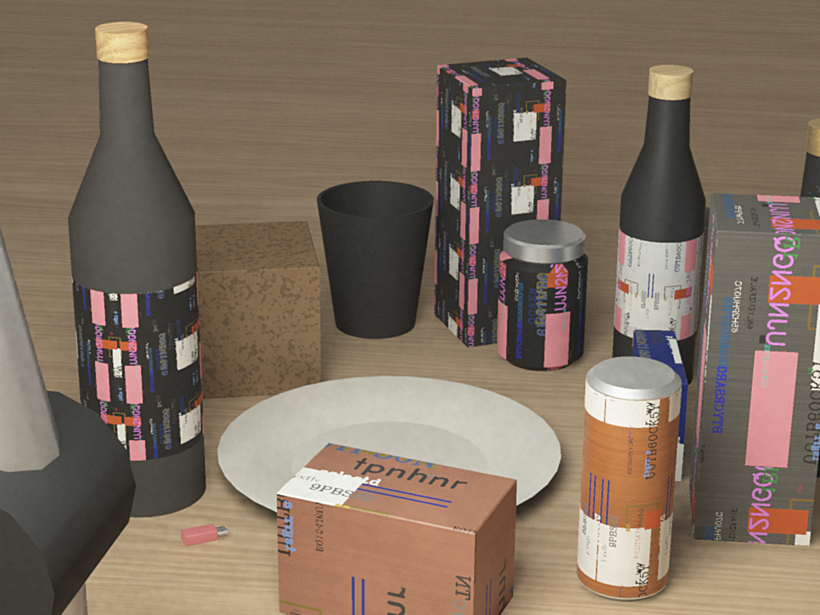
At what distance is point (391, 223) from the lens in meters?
1.32

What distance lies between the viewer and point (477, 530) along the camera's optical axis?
37.00 inches

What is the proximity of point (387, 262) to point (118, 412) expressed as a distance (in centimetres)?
32.0

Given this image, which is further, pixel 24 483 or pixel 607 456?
pixel 607 456

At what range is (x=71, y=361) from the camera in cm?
132.8

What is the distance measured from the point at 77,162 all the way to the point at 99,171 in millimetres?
762

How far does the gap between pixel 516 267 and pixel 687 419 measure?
0.17m

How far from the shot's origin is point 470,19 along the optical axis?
2.39 metres

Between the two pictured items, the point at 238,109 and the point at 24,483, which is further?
the point at 238,109

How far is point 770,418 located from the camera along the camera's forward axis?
1.05 meters

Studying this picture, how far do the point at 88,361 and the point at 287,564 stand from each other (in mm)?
190

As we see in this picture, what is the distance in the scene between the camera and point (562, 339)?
1305mm

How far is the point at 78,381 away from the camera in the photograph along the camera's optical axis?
129.5cm

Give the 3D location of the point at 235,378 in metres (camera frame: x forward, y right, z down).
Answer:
(1.266, -0.125, 0.051)

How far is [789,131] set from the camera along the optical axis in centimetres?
190.3

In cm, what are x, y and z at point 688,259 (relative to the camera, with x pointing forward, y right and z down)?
(125.1, 19.6, -3.4)

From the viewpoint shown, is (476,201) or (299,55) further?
(299,55)
